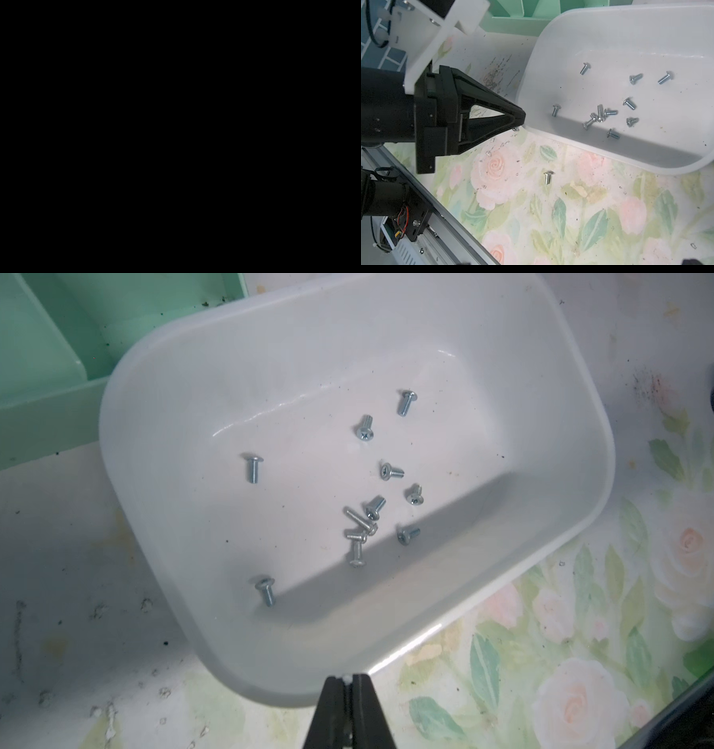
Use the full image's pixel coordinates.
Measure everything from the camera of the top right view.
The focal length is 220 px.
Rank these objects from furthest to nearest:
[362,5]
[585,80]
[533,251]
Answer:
[362,5]
[585,80]
[533,251]

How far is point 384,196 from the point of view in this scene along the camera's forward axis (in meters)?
0.457

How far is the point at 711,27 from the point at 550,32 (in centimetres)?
20.0

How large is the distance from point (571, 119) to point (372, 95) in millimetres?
222

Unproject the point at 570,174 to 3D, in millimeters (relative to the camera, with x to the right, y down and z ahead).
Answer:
(47, 55, 300)

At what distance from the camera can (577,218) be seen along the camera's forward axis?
0.905ft

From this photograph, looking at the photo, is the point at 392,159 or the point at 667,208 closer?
the point at 667,208

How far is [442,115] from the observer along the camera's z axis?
182mm

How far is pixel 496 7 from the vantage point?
44.4 centimetres

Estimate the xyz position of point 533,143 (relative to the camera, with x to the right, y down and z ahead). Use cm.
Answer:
(-0.3, 1.7, 35.4)

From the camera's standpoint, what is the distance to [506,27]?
18.05 inches

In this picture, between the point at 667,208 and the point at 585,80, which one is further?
the point at 585,80

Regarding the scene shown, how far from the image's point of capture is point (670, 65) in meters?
0.260

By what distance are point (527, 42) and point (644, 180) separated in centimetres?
32.1

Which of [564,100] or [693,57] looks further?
[564,100]

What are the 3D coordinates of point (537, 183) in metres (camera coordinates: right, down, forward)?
(0.002, 0.072, 0.328)

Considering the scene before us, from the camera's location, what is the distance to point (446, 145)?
189 mm

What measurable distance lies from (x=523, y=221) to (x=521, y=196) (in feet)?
0.111

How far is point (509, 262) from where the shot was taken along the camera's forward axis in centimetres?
31.7

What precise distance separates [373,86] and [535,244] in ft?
0.793

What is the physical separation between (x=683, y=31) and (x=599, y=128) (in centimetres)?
14.2

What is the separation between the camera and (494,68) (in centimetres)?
46.9

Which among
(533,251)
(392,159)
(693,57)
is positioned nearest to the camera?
(693,57)
